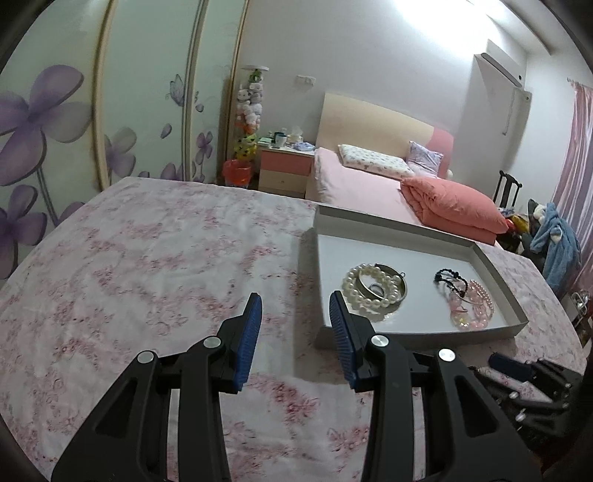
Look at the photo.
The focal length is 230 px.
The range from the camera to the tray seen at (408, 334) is 0.163 meters.
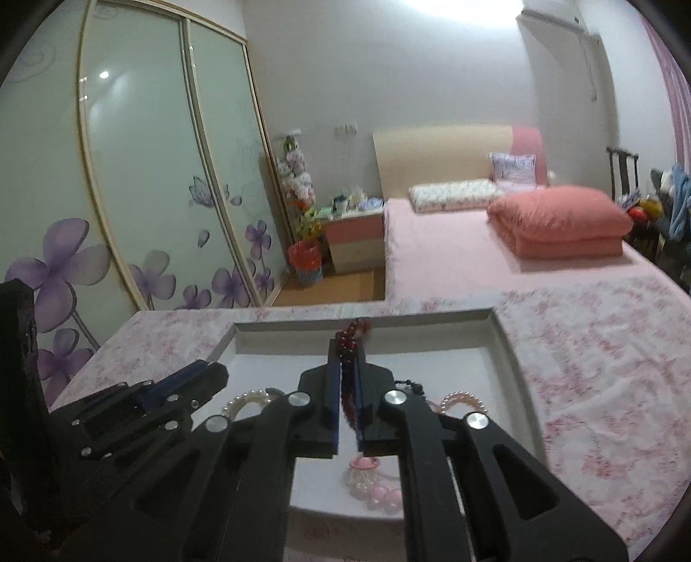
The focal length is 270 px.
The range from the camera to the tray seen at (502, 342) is 0.224 meters.
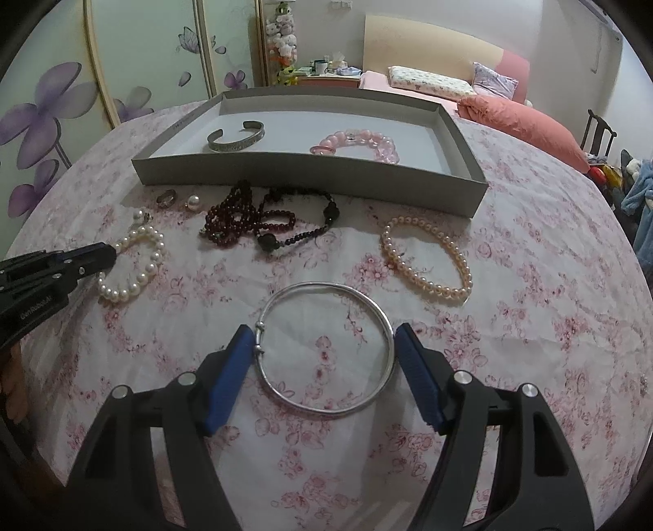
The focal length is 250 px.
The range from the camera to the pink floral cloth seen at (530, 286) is 0.135 meters.
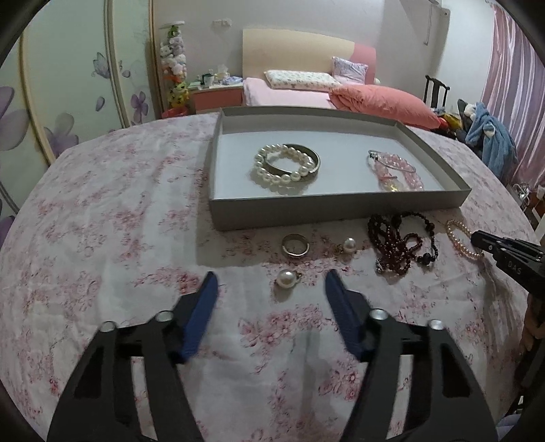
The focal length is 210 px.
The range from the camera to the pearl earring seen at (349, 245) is 0.156 meters.
